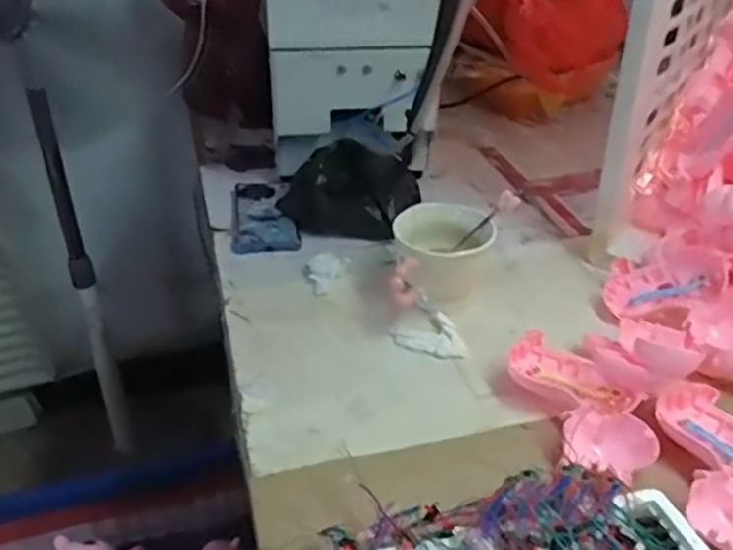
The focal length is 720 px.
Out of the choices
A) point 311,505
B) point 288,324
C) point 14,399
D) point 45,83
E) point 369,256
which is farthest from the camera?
point 14,399

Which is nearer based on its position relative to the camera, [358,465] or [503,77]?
[358,465]

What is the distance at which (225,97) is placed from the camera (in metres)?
1.244

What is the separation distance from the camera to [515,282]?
0.811 metres

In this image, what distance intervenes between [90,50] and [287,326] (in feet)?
1.935

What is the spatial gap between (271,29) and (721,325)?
611mm

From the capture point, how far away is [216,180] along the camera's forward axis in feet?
3.489

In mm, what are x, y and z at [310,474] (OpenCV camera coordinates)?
(-45, 161, 582)

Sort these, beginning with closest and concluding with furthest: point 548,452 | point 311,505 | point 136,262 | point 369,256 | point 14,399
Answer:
point 311,505, point 548,452, point 369,256, point 136,262, point 14,399

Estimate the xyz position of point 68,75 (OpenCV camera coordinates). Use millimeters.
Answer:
(-440, -295, 1069)

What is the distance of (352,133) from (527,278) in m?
0.330

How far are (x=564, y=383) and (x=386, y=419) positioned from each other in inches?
6.50

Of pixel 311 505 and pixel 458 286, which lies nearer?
pixel 311 505

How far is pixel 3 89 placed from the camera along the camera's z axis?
106.6 cm

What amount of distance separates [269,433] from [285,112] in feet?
1.490

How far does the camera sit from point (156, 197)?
4.281 feet

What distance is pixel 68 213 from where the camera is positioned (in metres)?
1.251

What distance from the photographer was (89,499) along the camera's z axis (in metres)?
0.965

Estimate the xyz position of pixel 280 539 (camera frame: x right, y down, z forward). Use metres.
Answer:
(-0.063, 0.193, 0.527)

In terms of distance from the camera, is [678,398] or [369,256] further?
[369,256]

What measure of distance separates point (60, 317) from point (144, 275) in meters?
0.248

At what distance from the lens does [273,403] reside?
666 mm

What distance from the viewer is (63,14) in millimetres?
1027
